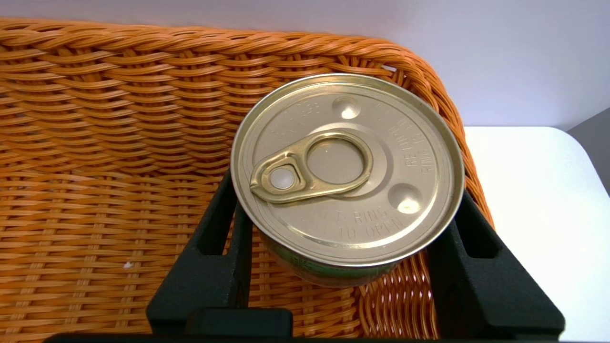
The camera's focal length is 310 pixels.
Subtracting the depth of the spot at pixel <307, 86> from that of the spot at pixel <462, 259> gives -30 millimeters.
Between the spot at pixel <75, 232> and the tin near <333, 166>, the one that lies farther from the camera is the spot at pixel <75, 232>.
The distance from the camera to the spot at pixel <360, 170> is 96 millimeters.
